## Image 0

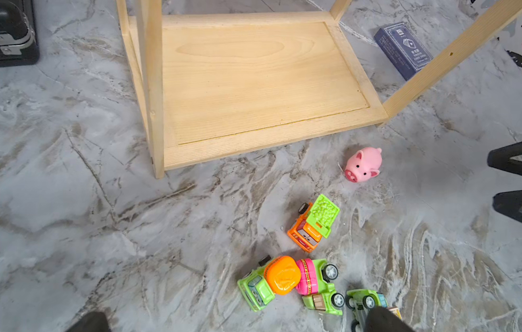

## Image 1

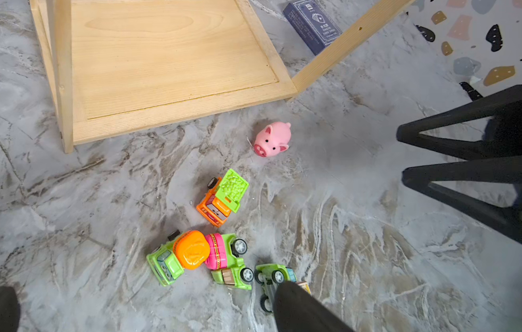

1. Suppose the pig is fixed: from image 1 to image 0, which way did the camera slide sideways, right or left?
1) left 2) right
1
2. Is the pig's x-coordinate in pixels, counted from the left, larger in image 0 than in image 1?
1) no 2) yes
2
